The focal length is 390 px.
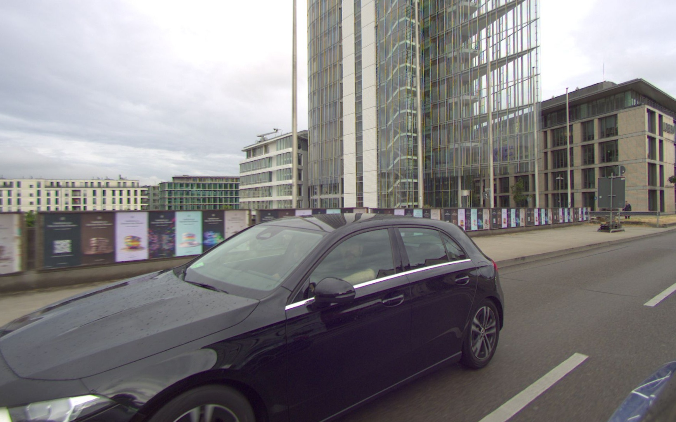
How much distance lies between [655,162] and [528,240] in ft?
191

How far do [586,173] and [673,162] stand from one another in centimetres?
1188

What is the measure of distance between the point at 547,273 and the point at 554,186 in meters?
68.5

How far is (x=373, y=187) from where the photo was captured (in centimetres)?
6797

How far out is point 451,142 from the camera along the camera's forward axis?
63.1 meters

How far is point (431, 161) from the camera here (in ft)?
214

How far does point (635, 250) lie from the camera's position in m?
12.4

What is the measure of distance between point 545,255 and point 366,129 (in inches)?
2366

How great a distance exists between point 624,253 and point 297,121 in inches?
405

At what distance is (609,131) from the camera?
58370mm

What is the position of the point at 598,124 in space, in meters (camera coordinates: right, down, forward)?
(40.37, -12.82, 59.50)

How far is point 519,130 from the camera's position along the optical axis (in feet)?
176

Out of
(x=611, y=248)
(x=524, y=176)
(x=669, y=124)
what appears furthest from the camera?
(x=524, y=176)

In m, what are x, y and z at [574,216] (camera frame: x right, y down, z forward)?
(15.10, 0.32, 24.59)

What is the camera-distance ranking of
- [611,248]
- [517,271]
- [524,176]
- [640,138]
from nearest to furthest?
[517,271] < [611,248] < [640,138] < [524,176]

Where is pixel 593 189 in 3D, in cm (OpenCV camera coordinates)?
(4020, -330, 6075)

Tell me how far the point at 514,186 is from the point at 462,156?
14371 mm

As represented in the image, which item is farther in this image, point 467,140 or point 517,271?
point 467,140

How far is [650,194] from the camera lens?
172ft

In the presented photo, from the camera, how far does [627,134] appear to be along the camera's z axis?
55303 millimetres

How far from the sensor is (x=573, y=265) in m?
9.38

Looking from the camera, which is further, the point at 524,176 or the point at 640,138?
the point at 524,176

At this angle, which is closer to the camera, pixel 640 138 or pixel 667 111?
pixel 640 138
